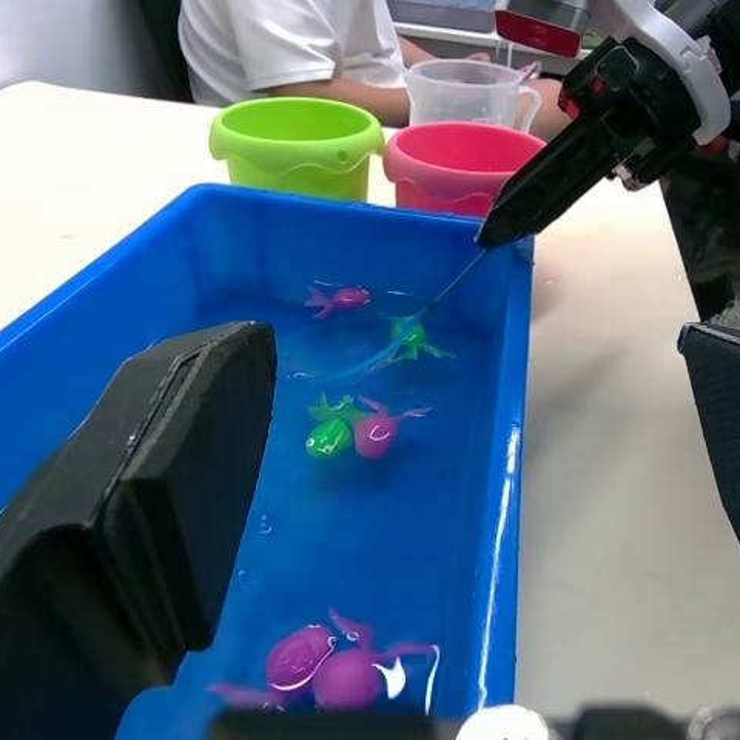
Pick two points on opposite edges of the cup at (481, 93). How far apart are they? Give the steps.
True size: about 11.4 cm
Edges: (408, 90), (540, 97)
Apparent size = sqrt((540 - 408)^2 + (97 - 90)^2) = 132 px
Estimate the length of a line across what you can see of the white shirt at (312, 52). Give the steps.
True size: about 32.9 cm
Edges: (184, 52), (400, 52)
Apparent size = 400 - 184 = 216 px
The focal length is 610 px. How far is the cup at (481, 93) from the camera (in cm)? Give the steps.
Distance from the camera = focal length * true size / apparent size = 610 * 11.4 / 132 = 52.7 cm
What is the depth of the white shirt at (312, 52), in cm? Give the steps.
Distance from the camera = focal length * true size / apparent size = 610 * 32.9 / 216 = 92.9 cm
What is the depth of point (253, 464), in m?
0.09
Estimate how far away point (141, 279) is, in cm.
29.3
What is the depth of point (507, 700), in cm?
13.9
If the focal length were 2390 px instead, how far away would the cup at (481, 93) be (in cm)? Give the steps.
Distance from the camera = focal length * true size / apparent size = 2390 * 11.4 / 132 = 206.4 cm
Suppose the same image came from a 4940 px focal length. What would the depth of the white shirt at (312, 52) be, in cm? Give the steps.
Distance from the camera = focal length * true size / apparent size = 4940 * 32.9 / 216 = 752.4 cm
